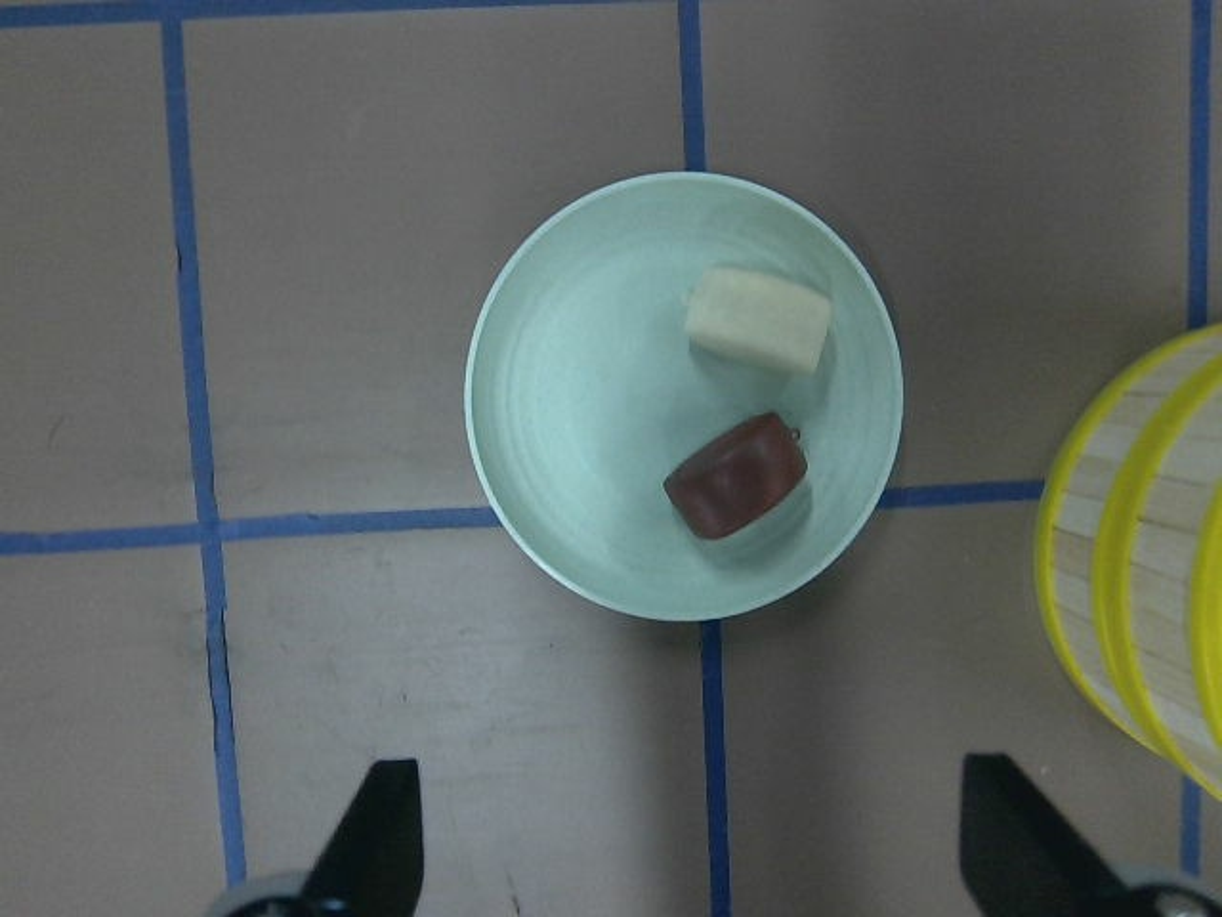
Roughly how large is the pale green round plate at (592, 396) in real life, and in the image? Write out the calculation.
Physical size ≈ 20.1 cm
Opposite edges: (684, 174), (684, 619)
Size in the image = 619 - 174 = 445 px
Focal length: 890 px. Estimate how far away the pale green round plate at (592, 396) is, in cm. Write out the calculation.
Depth = focal length · physical size / size in the image = 890 · 20.1 / 445 = 40.2 cm
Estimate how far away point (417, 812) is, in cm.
14.5
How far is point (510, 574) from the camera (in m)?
0.432
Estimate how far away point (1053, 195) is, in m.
0.422
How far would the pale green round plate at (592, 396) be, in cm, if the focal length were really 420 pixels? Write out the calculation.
Depth = focal length · physical size / size in the image = 420 · 20.1 / 445 = 19.0 cm
